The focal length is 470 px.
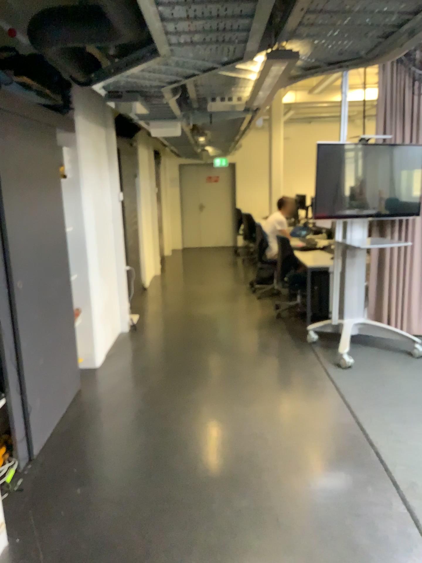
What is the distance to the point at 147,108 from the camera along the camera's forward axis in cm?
332

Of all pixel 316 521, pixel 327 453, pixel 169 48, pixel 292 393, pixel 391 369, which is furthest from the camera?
pixel 391 369

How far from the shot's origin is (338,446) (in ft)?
9.28

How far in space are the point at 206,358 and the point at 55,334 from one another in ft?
5.04

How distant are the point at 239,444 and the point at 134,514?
806 mm

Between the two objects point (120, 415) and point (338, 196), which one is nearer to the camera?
point (120, 415)

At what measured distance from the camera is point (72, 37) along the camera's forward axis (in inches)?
79.3

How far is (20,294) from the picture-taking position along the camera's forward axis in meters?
2.65

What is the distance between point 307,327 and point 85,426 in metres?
2.48

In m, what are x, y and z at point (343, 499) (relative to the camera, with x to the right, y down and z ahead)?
(0.67, 1.12, 2.37)

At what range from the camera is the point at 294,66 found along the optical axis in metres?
2.35

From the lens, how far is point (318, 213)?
4.08 meters

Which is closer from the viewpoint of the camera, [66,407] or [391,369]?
[66,407]

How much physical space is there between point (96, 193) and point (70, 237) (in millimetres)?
636

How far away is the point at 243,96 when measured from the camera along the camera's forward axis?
3047 millimetres

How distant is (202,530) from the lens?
2.21 m

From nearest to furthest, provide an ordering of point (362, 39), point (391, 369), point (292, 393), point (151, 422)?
point (362, 39) < point (151, 422) < point (292, 393) < point (391, 369)

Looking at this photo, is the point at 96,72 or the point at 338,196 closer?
the point at 96,72

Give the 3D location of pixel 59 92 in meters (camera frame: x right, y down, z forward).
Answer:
(-1.00, -1.21, 3.12)

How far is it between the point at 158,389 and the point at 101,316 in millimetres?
1069

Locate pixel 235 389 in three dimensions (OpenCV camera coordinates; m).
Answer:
(0.19, 0.87, 3.63)

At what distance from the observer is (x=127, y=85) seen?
251 centimetres

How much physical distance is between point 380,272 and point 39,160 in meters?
3.35
